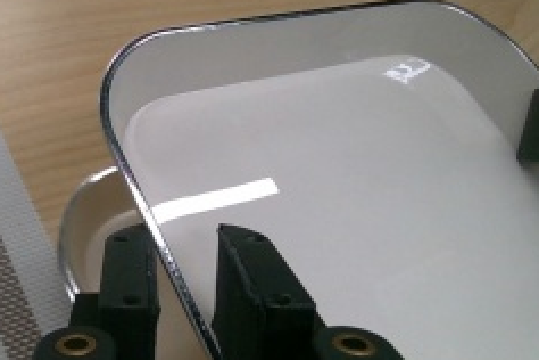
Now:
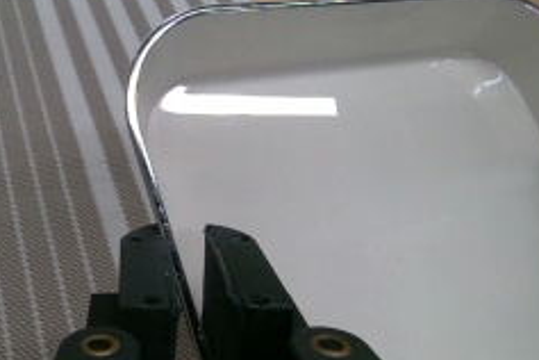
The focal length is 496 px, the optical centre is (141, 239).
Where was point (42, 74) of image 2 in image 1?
out of view
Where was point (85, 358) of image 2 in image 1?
on the gripper
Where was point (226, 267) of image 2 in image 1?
on the gripper
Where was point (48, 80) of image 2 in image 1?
out of view
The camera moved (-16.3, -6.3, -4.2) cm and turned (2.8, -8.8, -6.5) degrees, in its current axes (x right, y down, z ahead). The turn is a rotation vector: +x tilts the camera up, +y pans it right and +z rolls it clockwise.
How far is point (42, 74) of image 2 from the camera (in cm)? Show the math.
In image 1: out of view, so can't triangulate
Estimated depth ~ 27.7 cm
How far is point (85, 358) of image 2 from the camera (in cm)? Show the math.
In image 1: it moves with the camera, so can't triangulate
Estimated depth ~ 6.9 cm
